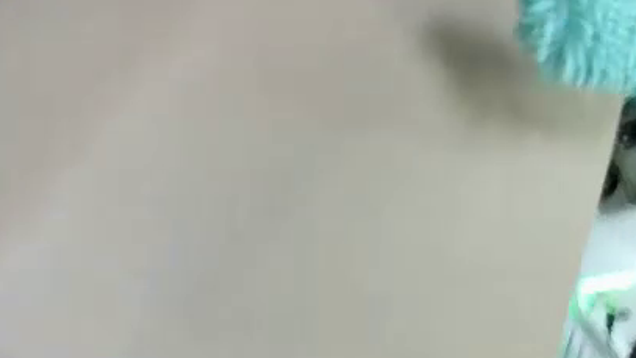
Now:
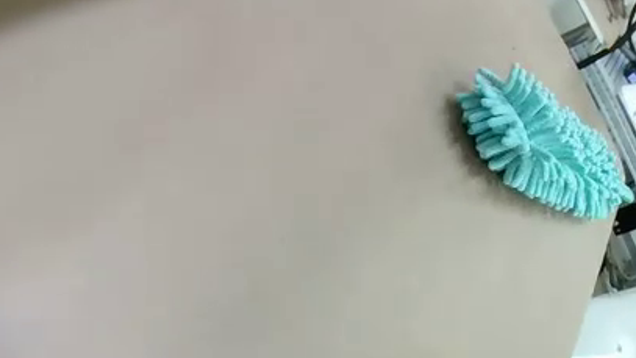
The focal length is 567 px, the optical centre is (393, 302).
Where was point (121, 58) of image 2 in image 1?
[48, 30]
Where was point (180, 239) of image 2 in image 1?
[125, 206]
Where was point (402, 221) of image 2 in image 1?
[374, 156]
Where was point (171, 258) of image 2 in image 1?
[116, 227]
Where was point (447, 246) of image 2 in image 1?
[428, 178]
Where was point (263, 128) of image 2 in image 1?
[209, 78]
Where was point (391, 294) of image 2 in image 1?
[366, 235]
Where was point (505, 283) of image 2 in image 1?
[496, 211]
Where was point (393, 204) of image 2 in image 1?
[362, 139]
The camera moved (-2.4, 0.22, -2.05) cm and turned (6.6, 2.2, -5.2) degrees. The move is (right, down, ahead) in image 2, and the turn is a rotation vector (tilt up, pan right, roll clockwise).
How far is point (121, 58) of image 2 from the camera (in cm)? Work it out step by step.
In image 1: (48, 30)
Lens distortion: too large to triangulate
Estimated depth ≈ 22.9 cm
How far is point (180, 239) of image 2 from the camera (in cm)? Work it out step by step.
In image 1: (125, 206)
Lens distortion: too large to triangulate
Estimated depth ≈ 23.8 cm
